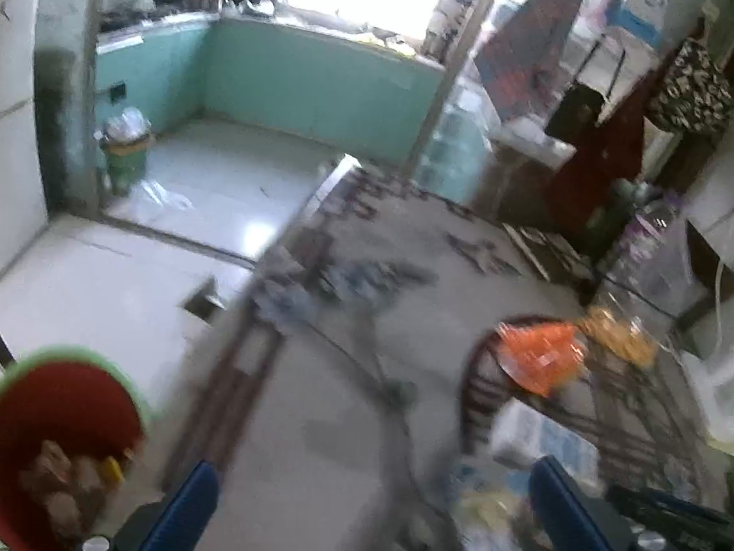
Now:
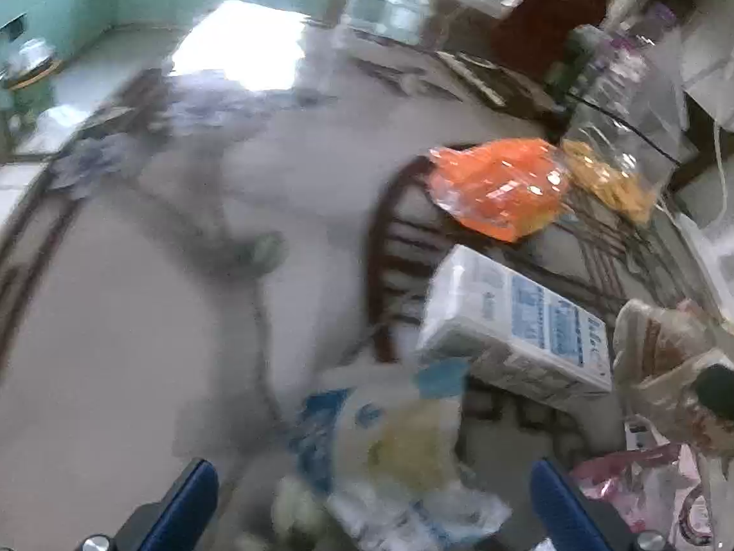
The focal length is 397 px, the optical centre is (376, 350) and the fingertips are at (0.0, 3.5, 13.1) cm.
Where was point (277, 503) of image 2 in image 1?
[412, 528]
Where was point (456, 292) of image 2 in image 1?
[509, 426]
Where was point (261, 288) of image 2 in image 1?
[405, 415]
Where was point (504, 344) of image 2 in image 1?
[535, 457]
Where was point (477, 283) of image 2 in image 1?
[521, 422]
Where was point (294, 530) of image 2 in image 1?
[422, 543]
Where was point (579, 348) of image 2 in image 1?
[577, 462]
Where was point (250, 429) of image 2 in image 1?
[403, 491]
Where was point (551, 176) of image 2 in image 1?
[574, 351]
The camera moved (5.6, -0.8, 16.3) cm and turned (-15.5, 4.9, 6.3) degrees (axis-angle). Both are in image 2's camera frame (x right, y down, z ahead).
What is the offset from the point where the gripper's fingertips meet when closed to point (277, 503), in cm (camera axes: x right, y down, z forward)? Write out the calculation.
In image 1: (412, 528)
Lens distortion: too large to triangulate
Estimated depth ≈ 15.2 cm
Right of the camera ≈ -4.1 cm
Down from the camera ≈ 6.3 cm
From the fingertips = (right, down, depth) - fingertips = (-4.1, 6.3, 15.2) - (0.0, 3.5, 13.1) = (-4.1, 2.8, 2.1) cm
Between the fingers? no
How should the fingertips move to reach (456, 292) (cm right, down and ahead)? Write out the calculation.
In image 1: (509, 426)
Lens distortion: too large to triangulate
Estimated depth ≈ 18.4 cm
Right of the camera = (x - centre x) * depth / focal length = (456 - 376) * 18.4 / 397 = 3.7 cm
Down from the camera = (y - centre y) * depth / focal length = (292 - 350) * 18.4 / 397 = -2.7 cm
From the fingertips = (right, down, depth) - fingertips = (3.7, -2.7, 18.4) - (0.0, 3.5, 13.1) = (3.7, -6.2, 5.3) cm
Between the fingers? no
